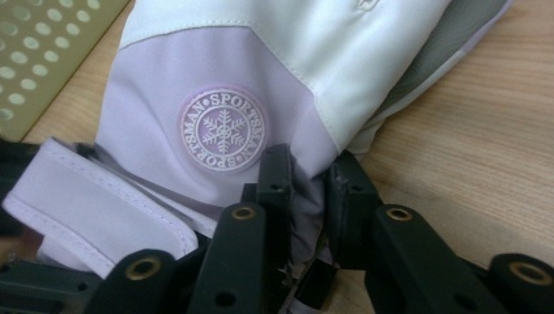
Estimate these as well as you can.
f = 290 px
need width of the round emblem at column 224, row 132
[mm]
29 mm.
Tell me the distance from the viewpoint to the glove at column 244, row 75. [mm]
92 mm.
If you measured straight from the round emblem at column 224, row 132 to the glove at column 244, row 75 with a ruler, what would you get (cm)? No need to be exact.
2 cm.
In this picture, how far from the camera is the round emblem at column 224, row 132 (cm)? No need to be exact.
10 cm.
